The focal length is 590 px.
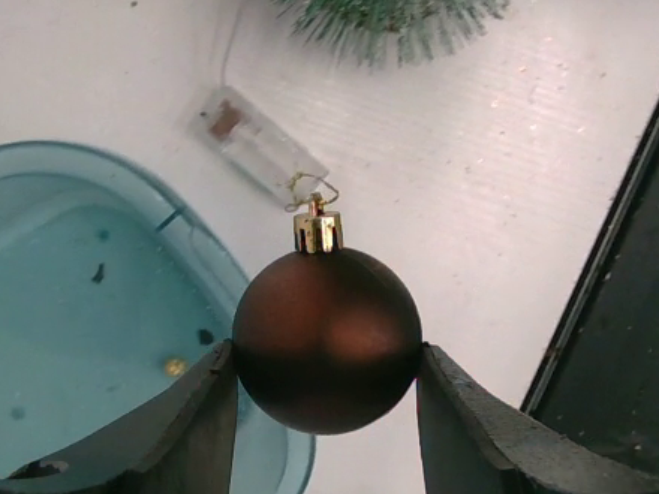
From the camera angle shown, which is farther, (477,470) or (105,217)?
(105,217)

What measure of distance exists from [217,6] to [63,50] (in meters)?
0.092

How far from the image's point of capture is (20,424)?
0.380 metres

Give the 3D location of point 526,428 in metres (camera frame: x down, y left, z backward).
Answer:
(0.028, -0.031, -0.089)

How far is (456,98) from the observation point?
371mm

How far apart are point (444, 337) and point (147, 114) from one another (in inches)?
9.32

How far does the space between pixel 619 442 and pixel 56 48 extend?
1.493 ft

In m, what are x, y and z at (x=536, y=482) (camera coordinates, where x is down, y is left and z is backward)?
(0.026, -0.023, -0.063)

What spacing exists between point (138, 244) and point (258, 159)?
92 millimetres

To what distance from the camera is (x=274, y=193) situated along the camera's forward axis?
364 mm

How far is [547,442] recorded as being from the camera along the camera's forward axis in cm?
8.4

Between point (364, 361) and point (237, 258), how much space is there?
255 millimetres

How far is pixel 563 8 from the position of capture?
0.367 metres

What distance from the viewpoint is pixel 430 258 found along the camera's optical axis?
0.387m

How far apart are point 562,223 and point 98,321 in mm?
309

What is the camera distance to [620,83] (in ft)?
1.235

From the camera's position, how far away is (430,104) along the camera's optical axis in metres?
0.370

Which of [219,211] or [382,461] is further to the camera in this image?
[382,461]

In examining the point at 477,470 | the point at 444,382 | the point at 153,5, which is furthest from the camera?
the point at 153,5

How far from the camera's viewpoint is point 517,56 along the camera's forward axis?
1.211ft

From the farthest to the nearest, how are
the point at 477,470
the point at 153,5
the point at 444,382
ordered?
the point at 153,5
the point at 444,382
the point at 477,470

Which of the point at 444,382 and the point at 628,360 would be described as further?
the point at 628,360

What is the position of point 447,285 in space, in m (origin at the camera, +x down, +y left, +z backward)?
(0.026, -0.078, -0.391)
